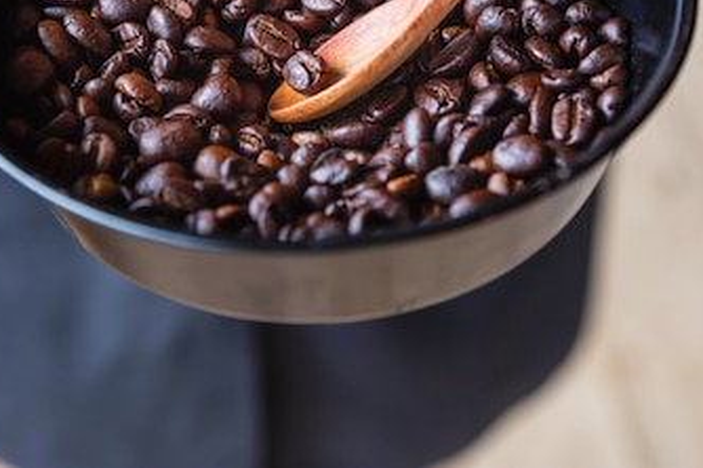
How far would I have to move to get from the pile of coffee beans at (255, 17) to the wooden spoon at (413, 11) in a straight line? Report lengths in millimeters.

37

